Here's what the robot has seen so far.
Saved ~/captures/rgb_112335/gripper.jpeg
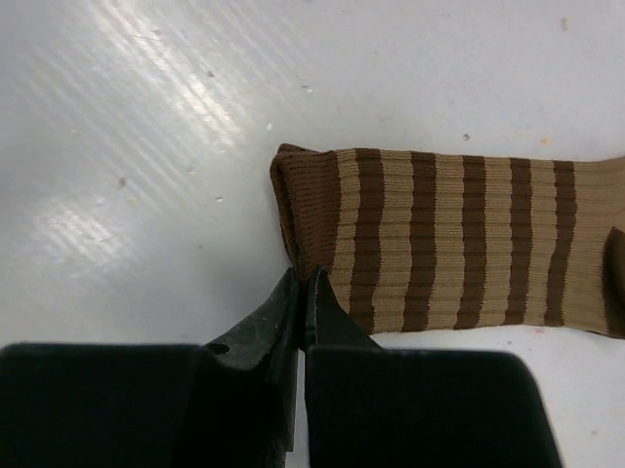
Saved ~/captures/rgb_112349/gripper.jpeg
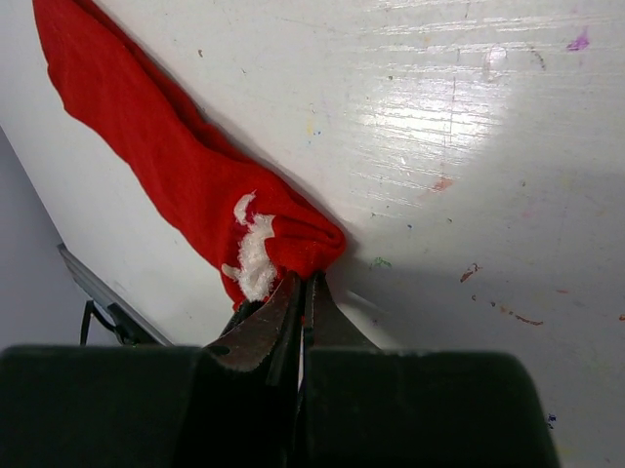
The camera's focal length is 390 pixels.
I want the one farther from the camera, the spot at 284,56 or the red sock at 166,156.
red sock at 166,156
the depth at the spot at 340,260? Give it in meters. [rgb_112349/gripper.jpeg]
0.144
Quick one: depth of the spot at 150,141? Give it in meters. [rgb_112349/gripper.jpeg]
0.180
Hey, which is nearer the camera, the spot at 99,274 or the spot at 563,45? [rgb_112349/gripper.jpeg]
spot at 563,45
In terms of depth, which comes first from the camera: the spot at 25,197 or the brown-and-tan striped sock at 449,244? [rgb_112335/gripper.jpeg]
spot at 25,197
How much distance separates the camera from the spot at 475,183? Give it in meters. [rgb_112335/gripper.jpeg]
0.168
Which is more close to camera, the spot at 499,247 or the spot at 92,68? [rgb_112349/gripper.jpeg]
spot at 499,247
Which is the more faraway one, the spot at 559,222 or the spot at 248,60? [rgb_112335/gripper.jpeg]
spot at 559,222
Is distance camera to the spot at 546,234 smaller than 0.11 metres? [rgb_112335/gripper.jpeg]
No.
